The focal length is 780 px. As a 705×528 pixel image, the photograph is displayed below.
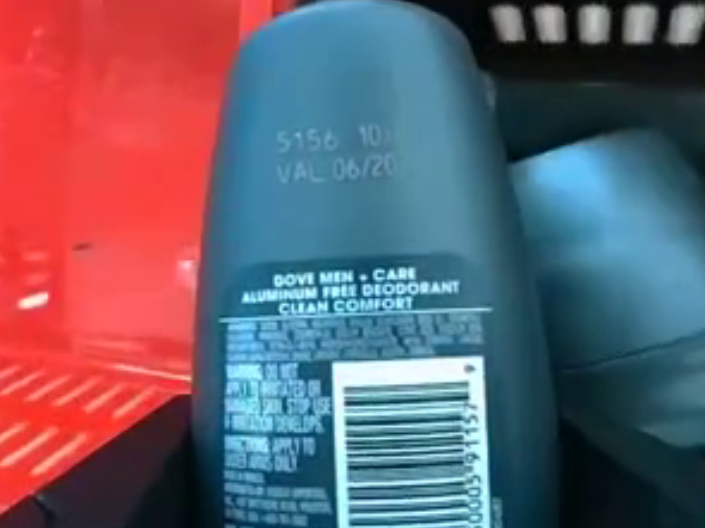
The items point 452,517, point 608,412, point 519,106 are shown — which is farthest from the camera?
point 519,106

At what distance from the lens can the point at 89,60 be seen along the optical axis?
0.164 meters

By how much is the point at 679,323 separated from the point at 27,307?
0.444ft

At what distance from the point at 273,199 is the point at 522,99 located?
0.290 ft

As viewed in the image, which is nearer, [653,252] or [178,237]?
[653,252]

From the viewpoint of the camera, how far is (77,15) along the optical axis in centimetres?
16.5

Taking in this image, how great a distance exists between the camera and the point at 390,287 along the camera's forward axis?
7.9cm

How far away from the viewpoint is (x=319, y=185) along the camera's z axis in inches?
3.24

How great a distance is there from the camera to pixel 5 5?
0.555 feet

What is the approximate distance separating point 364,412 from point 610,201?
67 mm

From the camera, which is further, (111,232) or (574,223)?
(111,232)

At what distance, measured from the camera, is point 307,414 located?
0.077 m

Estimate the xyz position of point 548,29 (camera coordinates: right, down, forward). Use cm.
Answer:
(3.5, -4.2, 14.5)

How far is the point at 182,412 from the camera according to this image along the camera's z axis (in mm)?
96

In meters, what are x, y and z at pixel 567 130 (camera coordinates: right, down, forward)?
(0.041, -0.026, 0.153)

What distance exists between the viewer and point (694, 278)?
12.3 cm

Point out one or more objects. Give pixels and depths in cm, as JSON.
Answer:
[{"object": "dark grey rounded deodorant container", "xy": [352, 333], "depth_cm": 7.8}]

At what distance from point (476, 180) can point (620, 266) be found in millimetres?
47
